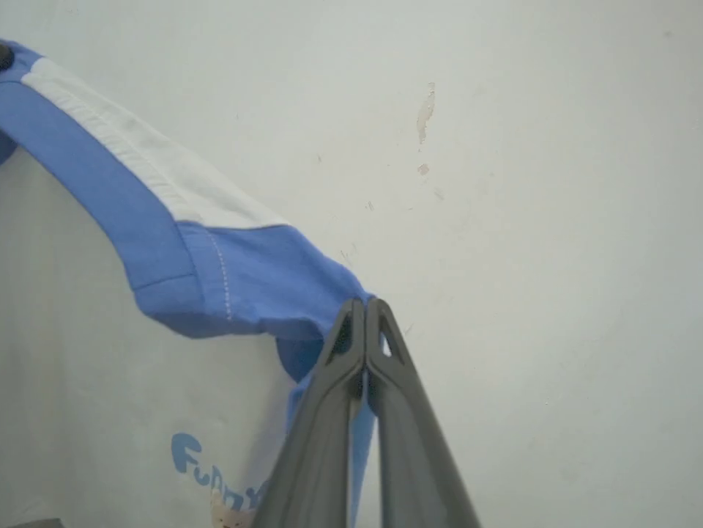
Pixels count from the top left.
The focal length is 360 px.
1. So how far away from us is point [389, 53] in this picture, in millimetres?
420 mm
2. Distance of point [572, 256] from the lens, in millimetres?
456 mm
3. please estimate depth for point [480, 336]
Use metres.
0.510 m
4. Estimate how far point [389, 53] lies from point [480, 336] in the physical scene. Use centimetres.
38.9 cm
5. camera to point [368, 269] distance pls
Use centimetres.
56.6 cm
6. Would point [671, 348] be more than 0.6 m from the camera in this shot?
no
